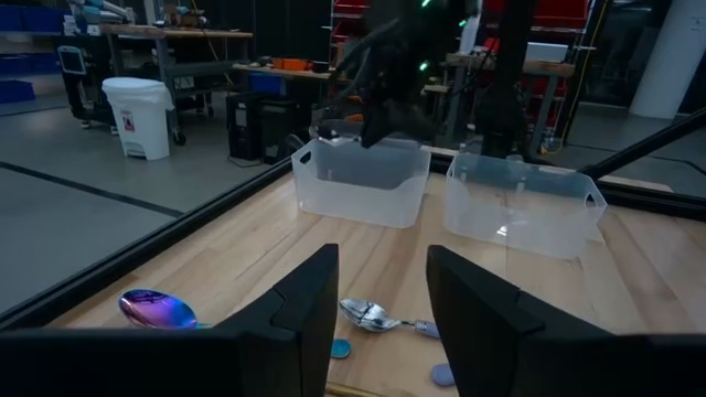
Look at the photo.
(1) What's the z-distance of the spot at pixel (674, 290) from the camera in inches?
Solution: 16.0 inches
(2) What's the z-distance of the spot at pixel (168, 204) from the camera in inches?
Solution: 87.0 inches
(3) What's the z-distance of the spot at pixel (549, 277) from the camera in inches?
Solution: 16.3 inches
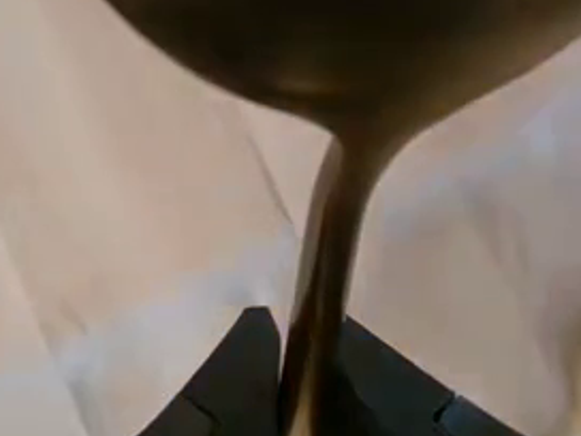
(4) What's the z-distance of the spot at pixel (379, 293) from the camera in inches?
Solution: 7.9 inches
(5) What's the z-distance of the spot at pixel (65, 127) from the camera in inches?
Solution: 8.8 inches
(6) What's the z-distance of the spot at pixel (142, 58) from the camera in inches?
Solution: 8.5 inches
